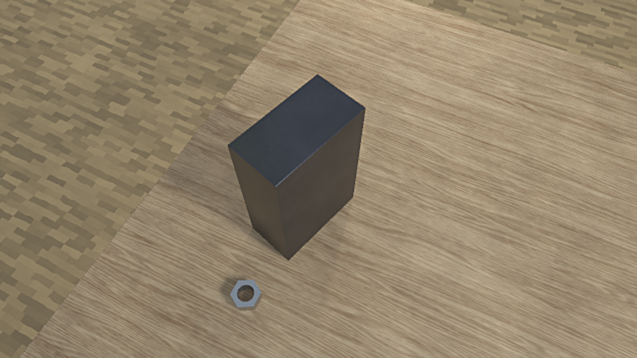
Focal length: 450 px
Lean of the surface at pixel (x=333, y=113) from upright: 90 degrees
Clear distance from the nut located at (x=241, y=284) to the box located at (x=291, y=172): 5.9 cm
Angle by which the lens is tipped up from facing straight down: 30 degrees
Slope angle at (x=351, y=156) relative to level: 90 degrees
